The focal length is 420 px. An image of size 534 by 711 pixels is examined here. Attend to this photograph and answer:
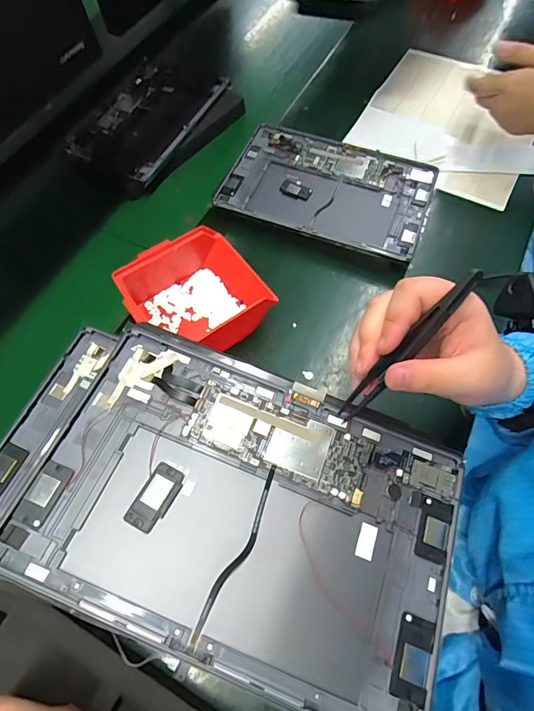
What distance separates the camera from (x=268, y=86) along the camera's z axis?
76.3 cm

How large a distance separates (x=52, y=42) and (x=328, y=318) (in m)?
0.581

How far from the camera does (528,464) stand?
294 mm

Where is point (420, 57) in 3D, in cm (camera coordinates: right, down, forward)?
(25.3, -49.1, 69.3)

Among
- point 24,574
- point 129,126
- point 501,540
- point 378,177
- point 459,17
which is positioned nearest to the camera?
point 24,574

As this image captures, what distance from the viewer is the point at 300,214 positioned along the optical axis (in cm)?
52.4

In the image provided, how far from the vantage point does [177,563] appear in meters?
0.244

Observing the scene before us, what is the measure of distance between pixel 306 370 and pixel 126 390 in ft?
0.705

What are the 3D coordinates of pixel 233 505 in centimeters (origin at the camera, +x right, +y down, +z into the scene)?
(-2.1, 9.4, 26.3)

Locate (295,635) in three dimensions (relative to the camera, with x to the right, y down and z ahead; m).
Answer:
(0.016, 0.158, 0.237)

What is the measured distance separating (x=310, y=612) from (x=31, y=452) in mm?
218

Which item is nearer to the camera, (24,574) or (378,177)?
(24,574)

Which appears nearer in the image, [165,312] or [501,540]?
[501,540]

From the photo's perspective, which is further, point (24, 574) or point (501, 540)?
point (501, 540)

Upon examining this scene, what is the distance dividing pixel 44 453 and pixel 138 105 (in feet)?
1.887

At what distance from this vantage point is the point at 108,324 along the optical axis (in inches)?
21.15

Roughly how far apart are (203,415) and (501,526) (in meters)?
0.216

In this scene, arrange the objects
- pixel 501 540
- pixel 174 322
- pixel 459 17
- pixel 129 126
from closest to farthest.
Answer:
pixel 501 540 → pixel 174 322 → pixel 129 126 → pixel 459 17

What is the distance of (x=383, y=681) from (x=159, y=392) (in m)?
0.215

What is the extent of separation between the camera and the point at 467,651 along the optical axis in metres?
0.367

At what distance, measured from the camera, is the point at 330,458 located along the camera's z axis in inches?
11.15

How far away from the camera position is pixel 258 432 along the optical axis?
0.287 m

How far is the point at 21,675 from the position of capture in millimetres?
325
